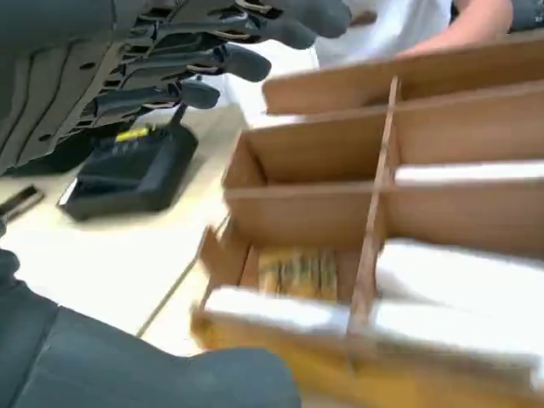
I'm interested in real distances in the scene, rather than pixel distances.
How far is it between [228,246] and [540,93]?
0.182m

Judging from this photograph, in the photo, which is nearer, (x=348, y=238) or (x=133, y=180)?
(x=348, y=238)

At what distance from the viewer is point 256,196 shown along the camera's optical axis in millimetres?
222

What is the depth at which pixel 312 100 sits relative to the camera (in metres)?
0.243

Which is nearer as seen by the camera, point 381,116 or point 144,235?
point 381,116

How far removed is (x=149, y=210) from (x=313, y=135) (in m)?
0.275

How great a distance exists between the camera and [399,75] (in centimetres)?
21.1

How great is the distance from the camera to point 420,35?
2.422 ft

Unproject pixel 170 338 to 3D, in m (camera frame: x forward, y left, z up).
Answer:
(0.281, 0.079, -0.104)

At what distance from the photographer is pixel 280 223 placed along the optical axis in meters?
0.230

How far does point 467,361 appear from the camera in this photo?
13.9 cm

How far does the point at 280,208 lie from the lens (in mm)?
221

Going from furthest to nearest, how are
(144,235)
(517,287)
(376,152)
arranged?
(144,235) → (376,152) → (517,287)

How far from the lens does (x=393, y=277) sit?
7.10 inches

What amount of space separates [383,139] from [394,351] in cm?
10.3

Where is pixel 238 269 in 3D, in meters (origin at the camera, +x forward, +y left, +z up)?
(0.249, 0.023, -0.045)

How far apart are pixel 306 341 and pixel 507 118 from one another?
143 millimetres

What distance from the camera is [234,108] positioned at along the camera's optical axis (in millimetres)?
694

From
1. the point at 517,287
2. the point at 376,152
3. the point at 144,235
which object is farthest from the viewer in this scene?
the point at 144,235

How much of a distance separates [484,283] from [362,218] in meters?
0.064

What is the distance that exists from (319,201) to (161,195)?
0.881 feet

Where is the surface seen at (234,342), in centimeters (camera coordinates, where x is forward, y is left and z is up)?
(20.7, 2.2, -7.8)

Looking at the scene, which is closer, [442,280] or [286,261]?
[442,280]
